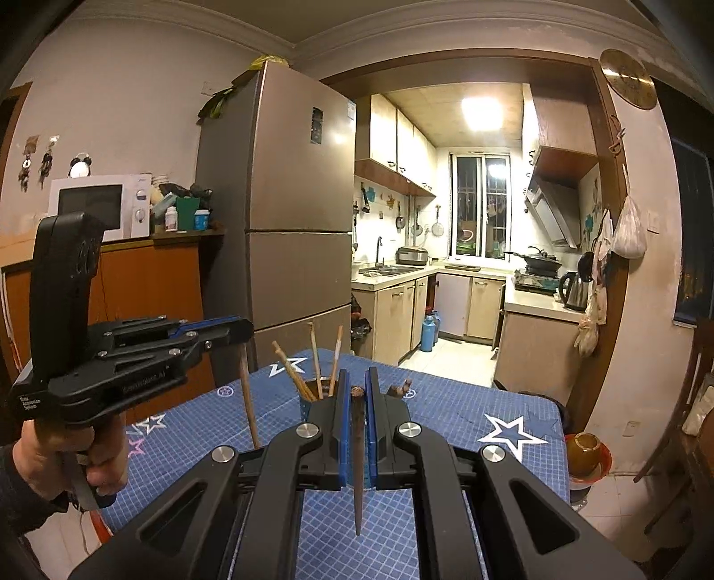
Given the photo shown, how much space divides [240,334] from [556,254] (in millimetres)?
2679

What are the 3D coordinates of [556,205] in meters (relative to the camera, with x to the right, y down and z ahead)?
(1.431, -0.701, 1.476)

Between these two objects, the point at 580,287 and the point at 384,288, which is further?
the point at 384,288

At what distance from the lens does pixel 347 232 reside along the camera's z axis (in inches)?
49.56

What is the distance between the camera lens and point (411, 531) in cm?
26.5

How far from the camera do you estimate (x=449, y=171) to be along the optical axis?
3.026 metres

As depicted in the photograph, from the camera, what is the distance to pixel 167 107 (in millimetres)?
861

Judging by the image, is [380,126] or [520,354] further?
[380,126]

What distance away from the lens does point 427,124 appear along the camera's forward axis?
7.625 feet

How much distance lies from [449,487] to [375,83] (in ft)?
6.048

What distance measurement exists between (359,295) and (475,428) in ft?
4.501

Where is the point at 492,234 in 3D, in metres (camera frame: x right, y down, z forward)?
(1.698, -0.873, 3.035)

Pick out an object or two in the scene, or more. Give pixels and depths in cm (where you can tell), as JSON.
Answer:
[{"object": "darker chopstick", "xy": [358, 469]}, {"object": "orange cabinet", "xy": [147, 286], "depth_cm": 77.0}, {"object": "small bowl", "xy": [587, 449]}, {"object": "blue slotted holder", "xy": [306, 409]}, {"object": "tall fridge", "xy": [295, 214], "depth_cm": 97.9}]

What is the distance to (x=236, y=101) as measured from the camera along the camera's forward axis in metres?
0.839

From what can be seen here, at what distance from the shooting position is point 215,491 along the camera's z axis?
5.1cm

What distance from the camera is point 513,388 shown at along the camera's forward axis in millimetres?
1349

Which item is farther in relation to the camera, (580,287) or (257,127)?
(580,287)

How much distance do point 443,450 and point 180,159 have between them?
154.0 cm
